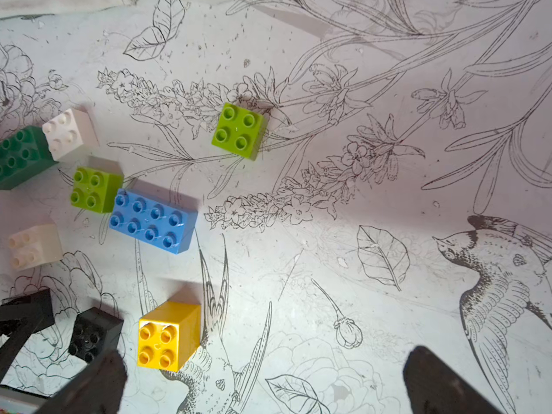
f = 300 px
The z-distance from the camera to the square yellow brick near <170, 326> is 20.8cm.
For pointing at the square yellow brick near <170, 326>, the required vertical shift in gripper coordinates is down.
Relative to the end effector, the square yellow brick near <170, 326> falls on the left.
